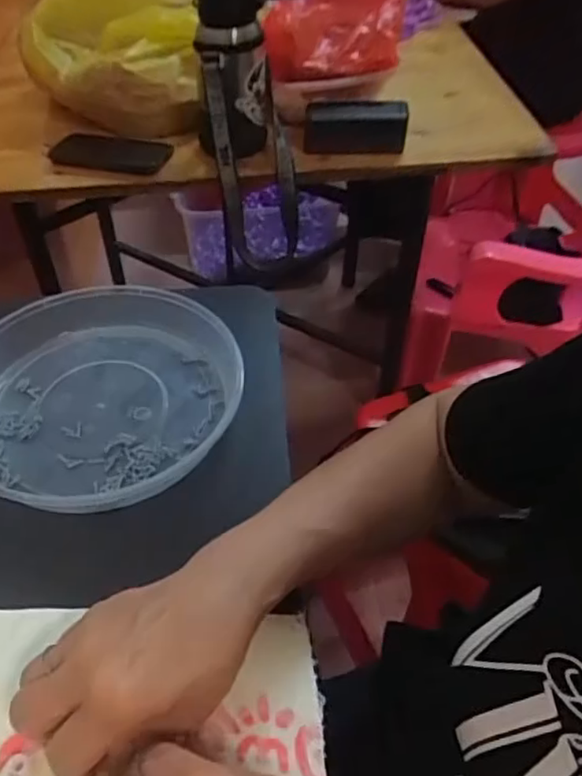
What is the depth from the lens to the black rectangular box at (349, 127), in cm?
81.4
